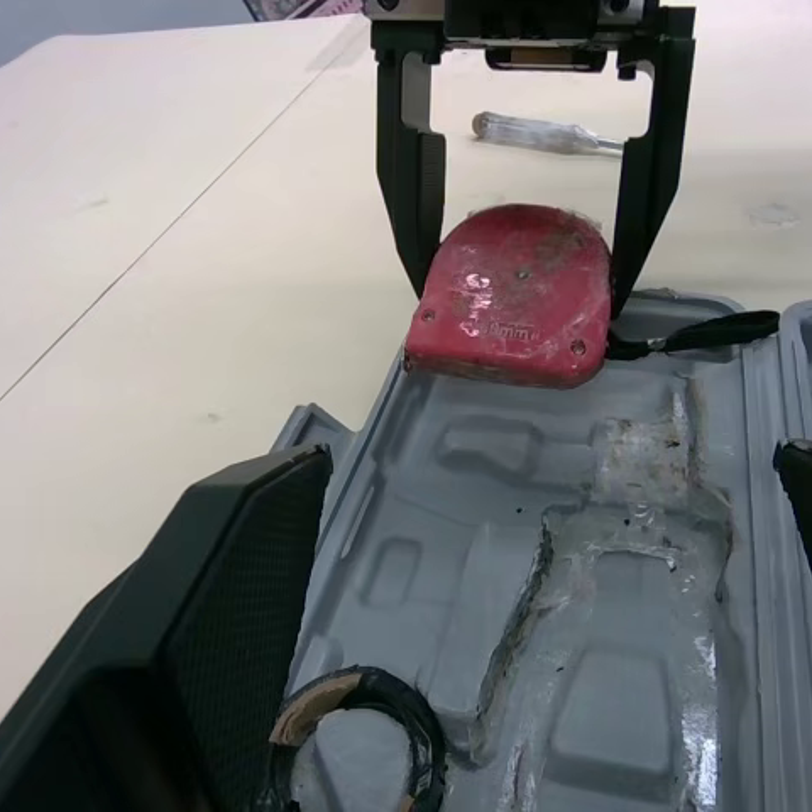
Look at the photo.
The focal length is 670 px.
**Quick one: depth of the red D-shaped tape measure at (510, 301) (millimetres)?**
about 196 millimetres

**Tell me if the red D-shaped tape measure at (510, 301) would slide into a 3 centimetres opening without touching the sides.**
no

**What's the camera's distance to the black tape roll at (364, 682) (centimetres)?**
about 16.2 centimetres

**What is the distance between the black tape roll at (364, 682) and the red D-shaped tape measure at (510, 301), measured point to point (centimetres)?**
about 10.9 centimetres

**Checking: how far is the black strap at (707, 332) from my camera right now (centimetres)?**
about 22.3 centimetres

